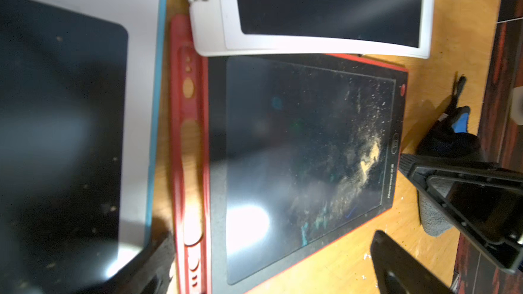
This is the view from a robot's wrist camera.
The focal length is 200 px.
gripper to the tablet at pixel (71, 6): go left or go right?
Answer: left
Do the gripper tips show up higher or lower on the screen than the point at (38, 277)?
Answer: higher
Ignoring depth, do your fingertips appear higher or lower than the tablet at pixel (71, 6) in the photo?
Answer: lower
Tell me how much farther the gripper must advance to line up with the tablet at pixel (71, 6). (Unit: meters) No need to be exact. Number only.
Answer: 0.01
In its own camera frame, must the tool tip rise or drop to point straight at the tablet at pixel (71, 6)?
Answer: up
